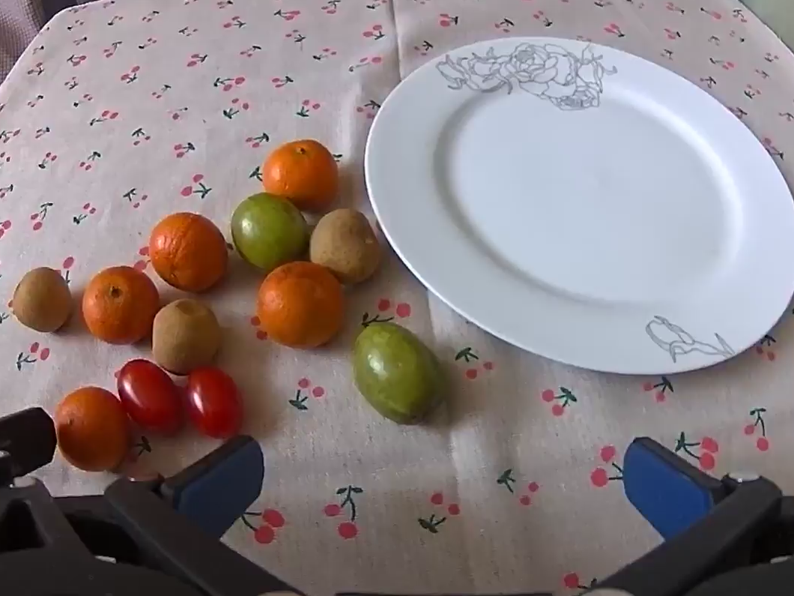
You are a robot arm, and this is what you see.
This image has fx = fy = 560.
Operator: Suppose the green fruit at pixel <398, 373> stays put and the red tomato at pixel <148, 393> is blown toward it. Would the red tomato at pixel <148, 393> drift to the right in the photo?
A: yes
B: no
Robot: A: yes
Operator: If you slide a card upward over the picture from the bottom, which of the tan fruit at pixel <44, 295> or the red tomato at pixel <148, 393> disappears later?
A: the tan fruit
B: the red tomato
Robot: A: the tan fruit
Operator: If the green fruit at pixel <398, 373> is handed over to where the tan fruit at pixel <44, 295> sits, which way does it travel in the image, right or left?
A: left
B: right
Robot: A: left
